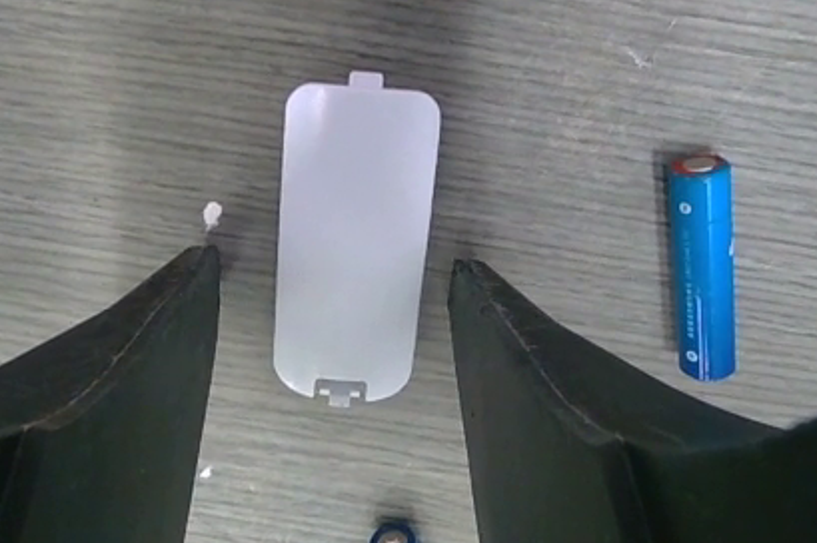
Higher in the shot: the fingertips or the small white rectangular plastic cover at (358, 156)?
The small white rectangular plastic cover at (358, 156).
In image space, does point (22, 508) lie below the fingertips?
Yes.
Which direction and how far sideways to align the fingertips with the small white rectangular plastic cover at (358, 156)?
0.5 cm right.
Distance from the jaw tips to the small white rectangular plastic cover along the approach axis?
About 1.0 cm.
